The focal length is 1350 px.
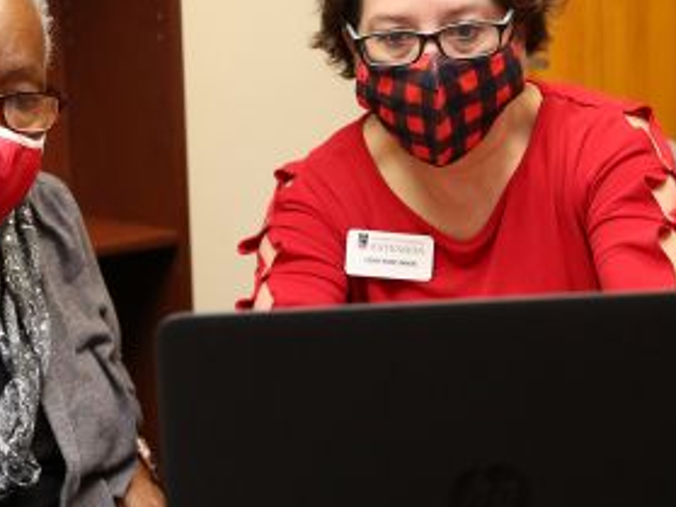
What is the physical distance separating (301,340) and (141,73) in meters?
1.66

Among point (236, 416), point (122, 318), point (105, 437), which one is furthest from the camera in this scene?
point (122, 318)

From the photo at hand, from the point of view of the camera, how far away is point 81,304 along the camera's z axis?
5.04 feet

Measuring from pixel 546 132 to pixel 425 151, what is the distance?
160 mm

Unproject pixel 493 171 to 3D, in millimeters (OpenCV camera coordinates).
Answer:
(180, -97, 1646)

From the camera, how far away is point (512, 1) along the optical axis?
5.27 ft

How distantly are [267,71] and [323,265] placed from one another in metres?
1.25

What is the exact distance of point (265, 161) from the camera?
2830 millimetres

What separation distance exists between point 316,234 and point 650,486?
0.91m

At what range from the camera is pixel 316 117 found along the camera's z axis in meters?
2.89

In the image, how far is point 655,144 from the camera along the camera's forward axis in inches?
65.0

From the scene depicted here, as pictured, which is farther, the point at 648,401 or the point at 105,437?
the point at 105,437

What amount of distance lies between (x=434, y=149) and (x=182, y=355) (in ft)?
2.96

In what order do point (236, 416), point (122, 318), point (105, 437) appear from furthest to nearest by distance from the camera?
point (122, 318) → point (105, 437) → point (236, 416)

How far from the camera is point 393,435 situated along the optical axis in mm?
731

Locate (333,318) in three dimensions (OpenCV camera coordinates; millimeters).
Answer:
(-3, 34, 709)

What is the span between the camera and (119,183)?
239 cm

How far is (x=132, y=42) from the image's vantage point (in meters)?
2.31

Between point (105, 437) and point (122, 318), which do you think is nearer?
point (105, 437)

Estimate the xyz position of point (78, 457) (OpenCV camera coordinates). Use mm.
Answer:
(-268, 211, 1375)

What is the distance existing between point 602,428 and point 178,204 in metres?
1.58

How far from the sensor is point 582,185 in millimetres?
1595

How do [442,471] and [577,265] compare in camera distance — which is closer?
[442,471]
